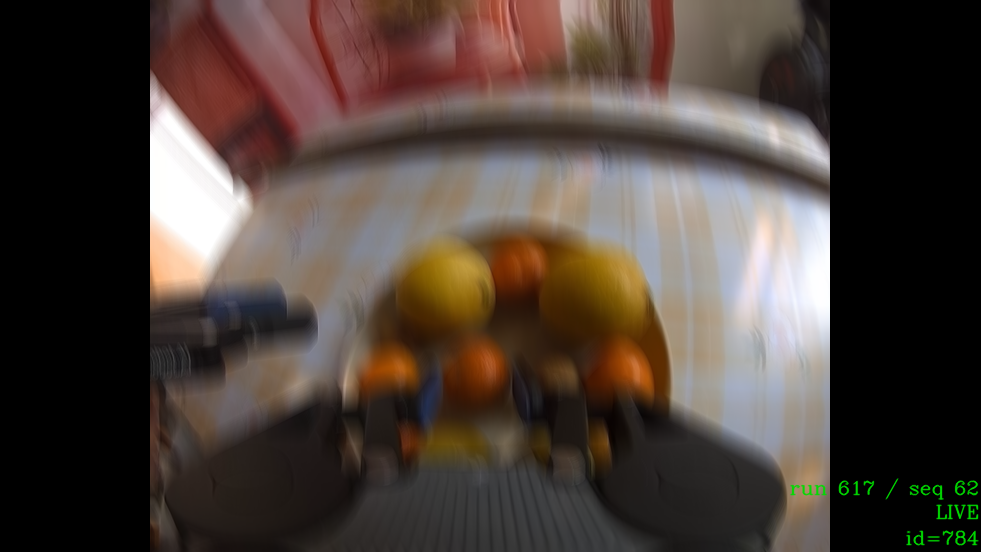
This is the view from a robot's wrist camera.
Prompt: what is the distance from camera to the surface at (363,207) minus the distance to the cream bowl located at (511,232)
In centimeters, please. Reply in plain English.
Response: The gap is 10.0 centimetres.

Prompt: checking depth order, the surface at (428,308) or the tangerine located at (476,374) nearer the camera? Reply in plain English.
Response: Going with the tangerine located at (476,374).

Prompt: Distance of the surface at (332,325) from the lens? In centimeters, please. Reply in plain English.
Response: Approximately 24.6 centimetres.

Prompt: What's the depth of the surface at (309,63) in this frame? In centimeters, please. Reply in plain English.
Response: 43.5 centimetres.

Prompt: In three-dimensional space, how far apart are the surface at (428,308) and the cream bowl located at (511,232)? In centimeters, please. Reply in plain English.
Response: Estimated: 8.0 centimetres.

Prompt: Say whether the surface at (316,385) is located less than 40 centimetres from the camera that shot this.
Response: Yes

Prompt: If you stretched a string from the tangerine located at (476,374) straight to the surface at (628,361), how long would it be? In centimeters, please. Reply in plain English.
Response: It comes to 7.6 centimetres.

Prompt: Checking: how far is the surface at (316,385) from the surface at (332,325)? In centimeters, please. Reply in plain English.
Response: approx 5.2 centimetres

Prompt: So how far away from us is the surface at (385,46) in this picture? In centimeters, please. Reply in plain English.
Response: That's 46.3 centimetres.

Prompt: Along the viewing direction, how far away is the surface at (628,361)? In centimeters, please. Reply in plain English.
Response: I'd say 14.3 centimetres.

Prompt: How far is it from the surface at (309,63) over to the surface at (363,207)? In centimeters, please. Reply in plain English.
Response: It comes to 44.1 centimetres.

